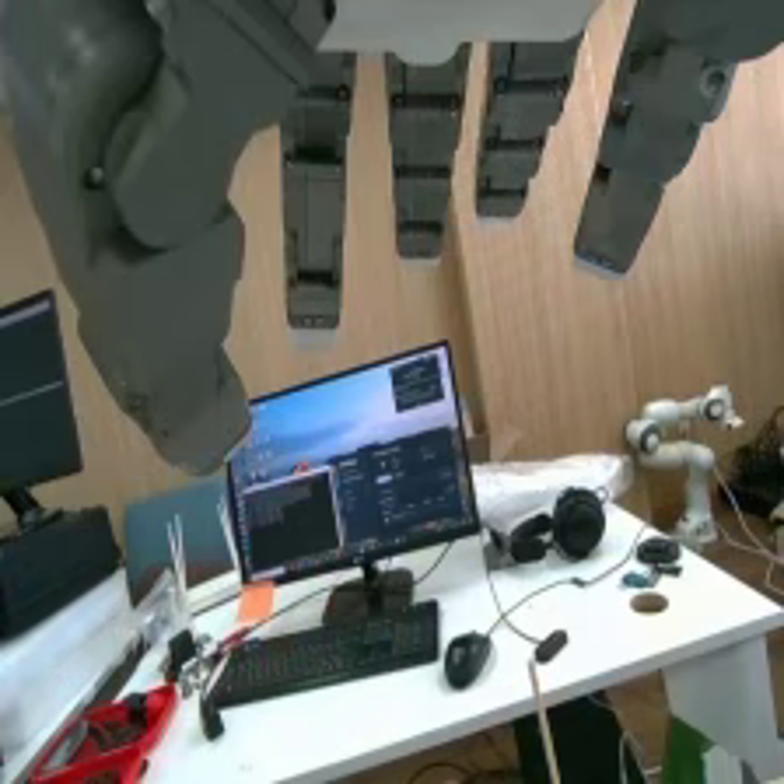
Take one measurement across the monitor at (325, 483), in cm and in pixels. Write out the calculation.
Physical span ≈ 53.5 cm
Edge pixels: (232, 498), (467, 462)
Span in the image = √((467 − 232)² + (498 − 462)²) = 238 px
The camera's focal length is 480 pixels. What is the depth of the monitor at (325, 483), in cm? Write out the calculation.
Depth = focal length × physical span / span in the image = 480 × 53.5 / 238 = 107.9 cm
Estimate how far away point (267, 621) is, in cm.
112.4
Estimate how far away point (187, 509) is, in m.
2.486
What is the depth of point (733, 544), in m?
2.472
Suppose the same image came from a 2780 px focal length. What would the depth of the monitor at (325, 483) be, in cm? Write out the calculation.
Depth = focal length × physical span / span in the image = 2780 × 53.5 / 238 = 624.9 cm
